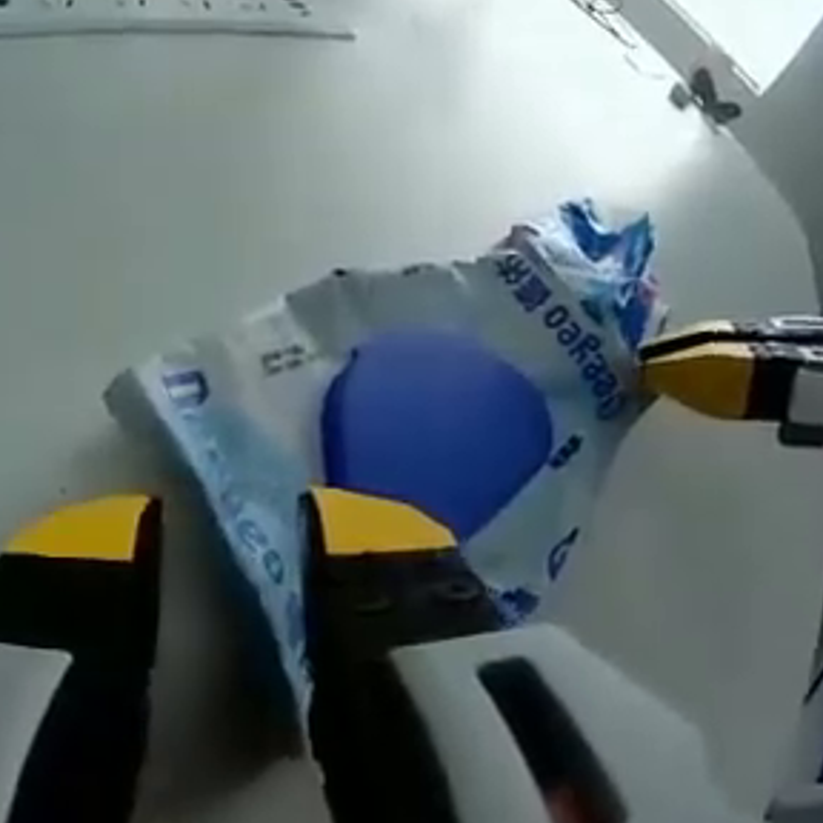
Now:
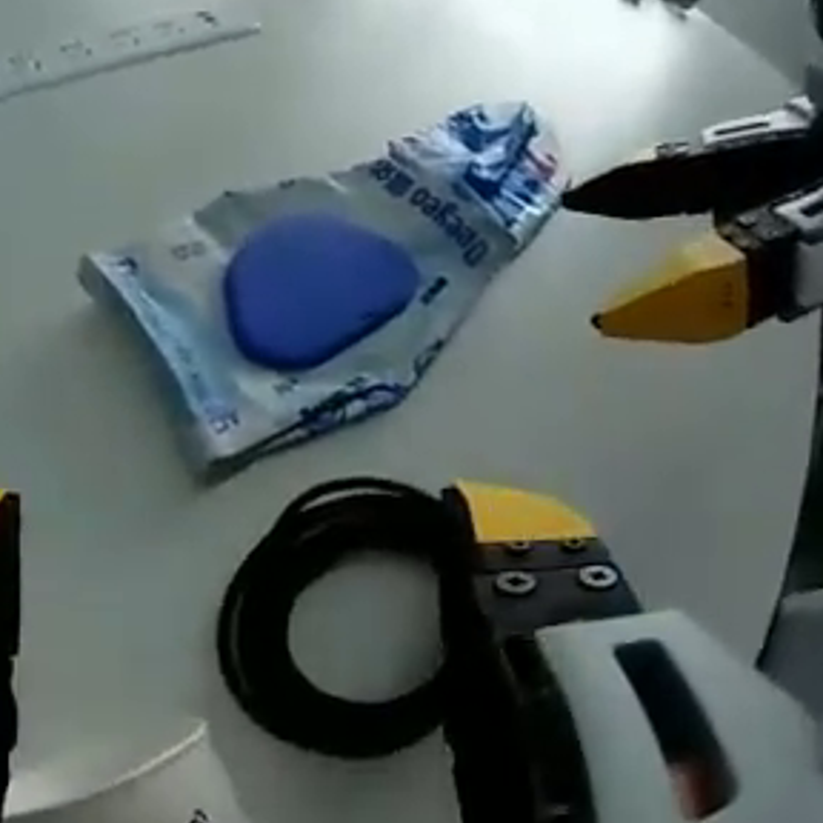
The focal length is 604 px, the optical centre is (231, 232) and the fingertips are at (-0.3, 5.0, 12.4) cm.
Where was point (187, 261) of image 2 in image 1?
[278, 377]
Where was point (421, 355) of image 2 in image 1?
[556, 550]
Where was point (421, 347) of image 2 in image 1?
[556, 537]
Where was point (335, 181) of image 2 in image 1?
[461, 275]
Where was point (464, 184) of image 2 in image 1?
[610, 313]
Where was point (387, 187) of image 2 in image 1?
[517, 295]
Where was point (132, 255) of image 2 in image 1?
[202, 366]
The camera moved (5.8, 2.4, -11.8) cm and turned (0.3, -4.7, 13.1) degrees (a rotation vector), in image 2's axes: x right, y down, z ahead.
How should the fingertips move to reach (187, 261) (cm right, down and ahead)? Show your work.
In image 1: (278, 377)
Lens distortion: small
With the camera's turn undone = (278, 377) rotated by (-0.3, 4.7, -13.1) degrees = (361, 362)
Shift in x = 361 - 187 = 174 px
Pixels from centre = 361 - 231 = 130 px
Depth = (focal length * move right - pixels from centre * move ahead) / shift = (604 * 5.8 - 130 * (-11.8)) / 174 = (3503.2 - (-1534)) / 174 = 5037.2 / 174 = 28.9 cm
Right of the camera = (x - centre x) * depth / focal length = (187 - 231) * 28.9 / 604 = -2.1 cm
Down from the camera = (y - centre y) * depth / focal length = (261 - 232) * 28.9 / 604 = 1.4 cm
From the fingertips = (right, down, depth) - fingertips = (-2.1, 1.4, 28.9) - (-0.3, 5.0, 12.4) = (-1.8, -3.6, 16.5) cm
If I closed now, would that point be between the fingertips? no
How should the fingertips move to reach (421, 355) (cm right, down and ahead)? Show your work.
In image 1: (556, 550)
Lens distortion: too large to triangulate
Estimated depth: about 27.7 cm
Right of the camera: about 9.1 cm
Down from the camera: about 6.0 cm
From the fingertips = (right, down, depth) - fingertips = (9.1, 6.0, 27.7) - (-0.3, 5.0, 12.4) = (9.4, 1.0, 15.3) cm
If I closed now, would that point be between the fingertips? no
